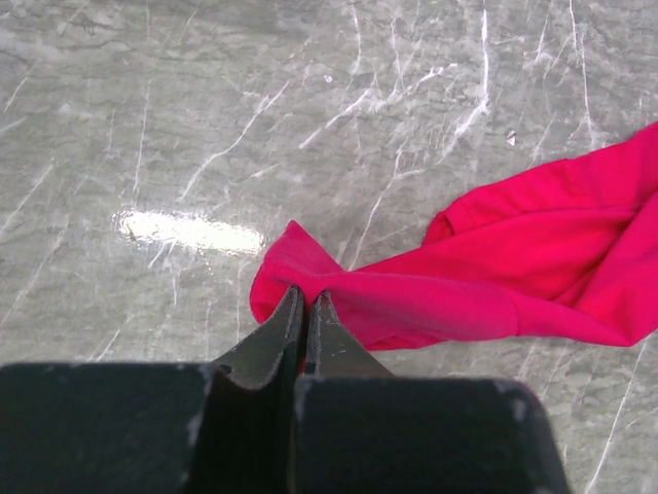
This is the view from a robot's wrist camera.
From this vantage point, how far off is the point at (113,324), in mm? Roughly 290 millimetres.
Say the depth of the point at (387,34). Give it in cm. The depth is 35.5 centimetres.
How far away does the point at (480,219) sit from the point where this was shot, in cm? Approximately 34.5 centimetres.
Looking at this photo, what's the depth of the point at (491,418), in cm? 3.1 centimetres or so.
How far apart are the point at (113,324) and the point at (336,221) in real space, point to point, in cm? About 18.5 centimetres apart.
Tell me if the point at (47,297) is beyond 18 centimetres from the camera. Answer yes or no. yes
